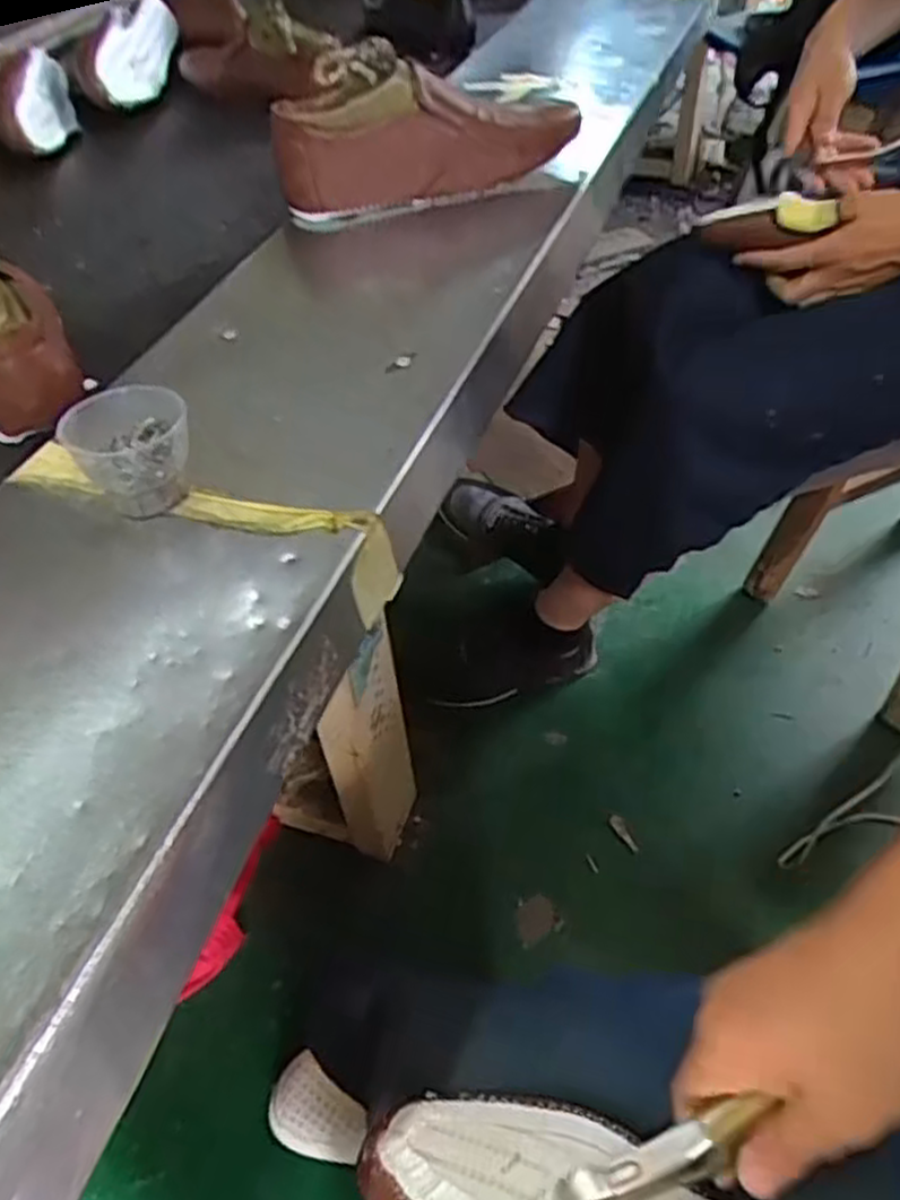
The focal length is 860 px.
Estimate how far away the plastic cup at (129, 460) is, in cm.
46.8
